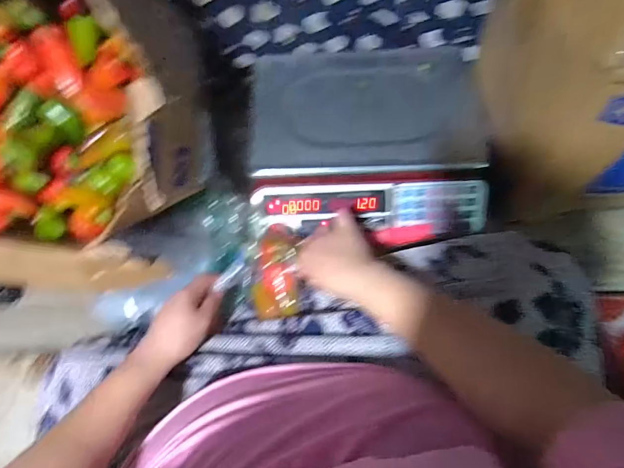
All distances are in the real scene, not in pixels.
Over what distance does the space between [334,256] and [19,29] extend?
1.438 feet

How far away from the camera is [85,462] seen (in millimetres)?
310

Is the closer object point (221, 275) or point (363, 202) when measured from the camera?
point (221, 275)

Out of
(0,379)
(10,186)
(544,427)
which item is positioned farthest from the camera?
(0,379)

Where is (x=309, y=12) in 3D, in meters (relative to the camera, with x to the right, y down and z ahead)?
(-0.004, -0.335, 0.586)

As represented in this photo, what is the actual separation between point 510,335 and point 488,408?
6.6 centimetres

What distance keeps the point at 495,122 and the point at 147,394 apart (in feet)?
1.824

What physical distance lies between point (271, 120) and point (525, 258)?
1.383ft

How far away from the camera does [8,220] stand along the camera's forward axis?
449mm

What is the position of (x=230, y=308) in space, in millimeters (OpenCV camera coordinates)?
(-112, 104, 518)

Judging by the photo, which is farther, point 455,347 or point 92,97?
point 92,97

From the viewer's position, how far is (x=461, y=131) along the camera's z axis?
0.545 meters

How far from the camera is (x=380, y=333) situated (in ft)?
1.360

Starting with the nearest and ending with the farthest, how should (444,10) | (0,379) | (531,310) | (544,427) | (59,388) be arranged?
(544,427), (531,310), (59,388), (444,10), (0,379)

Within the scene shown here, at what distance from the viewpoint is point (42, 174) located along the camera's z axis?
0.459m

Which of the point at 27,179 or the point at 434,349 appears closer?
the point at 434,349

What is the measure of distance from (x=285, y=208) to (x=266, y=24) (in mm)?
290

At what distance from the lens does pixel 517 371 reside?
0.945ft

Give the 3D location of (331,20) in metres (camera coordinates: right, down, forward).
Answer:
(0.032, -0.333, 0.606)

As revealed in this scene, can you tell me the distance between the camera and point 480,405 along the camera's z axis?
285mm

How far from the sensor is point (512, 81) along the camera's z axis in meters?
0.492

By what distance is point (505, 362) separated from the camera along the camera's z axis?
298mm

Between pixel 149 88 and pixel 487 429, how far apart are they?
1.385ft
